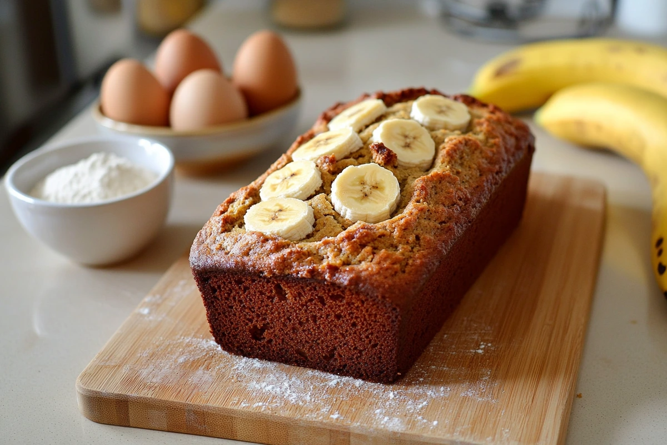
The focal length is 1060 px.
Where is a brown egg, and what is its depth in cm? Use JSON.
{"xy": [264, 72], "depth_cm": 74.5}
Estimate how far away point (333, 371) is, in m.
0.562
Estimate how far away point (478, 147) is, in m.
0.622
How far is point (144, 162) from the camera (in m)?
0.685
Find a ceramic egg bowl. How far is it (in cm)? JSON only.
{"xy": [214, 139], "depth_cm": 71.4}
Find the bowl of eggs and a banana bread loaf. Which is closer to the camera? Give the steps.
Bowl of eggs: pixel (204, 99), depth ≈ 71.3 cm
Banana bread loaf: pixel (363, 233), depth ≈ 54.9 cm
Depths: 54.9 < 71.3
Closer: banana bread loaf
